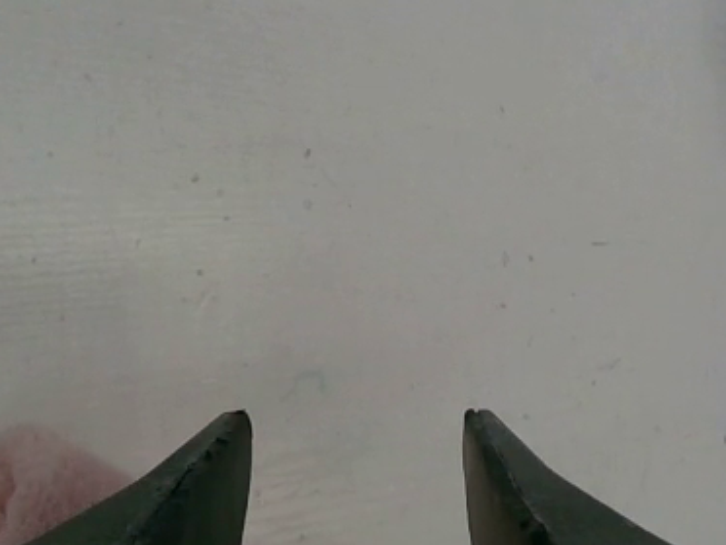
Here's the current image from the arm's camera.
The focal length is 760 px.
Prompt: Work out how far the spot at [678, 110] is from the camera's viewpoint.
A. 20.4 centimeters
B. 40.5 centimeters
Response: B

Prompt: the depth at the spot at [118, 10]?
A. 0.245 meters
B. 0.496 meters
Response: A

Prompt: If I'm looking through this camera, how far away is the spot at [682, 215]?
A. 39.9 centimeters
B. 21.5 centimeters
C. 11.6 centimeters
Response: A

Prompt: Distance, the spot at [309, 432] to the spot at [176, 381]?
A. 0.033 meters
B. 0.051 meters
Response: B

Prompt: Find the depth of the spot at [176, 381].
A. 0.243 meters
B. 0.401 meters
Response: A

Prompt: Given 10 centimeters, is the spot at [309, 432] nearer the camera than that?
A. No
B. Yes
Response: A

